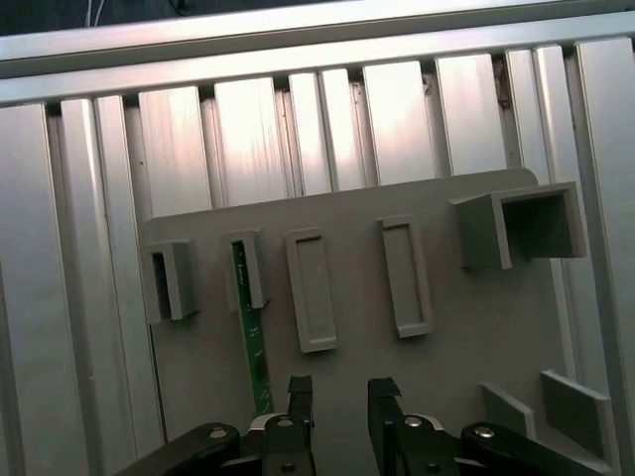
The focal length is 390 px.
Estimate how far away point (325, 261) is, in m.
0.190
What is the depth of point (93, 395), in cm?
19.9
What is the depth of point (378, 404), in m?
0.131
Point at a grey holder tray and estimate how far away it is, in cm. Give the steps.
Pixel: (413, 283)
Endpoints: (157, 375), (558, 321)
Span in the image = √((558 − 157)² + (375 − 321)²) = 405 px
True span ≈ 20.7 cm
Distance from the camera = focal length × true span / span in the image = 390 × 20.7 / 405 = 19.9 cm
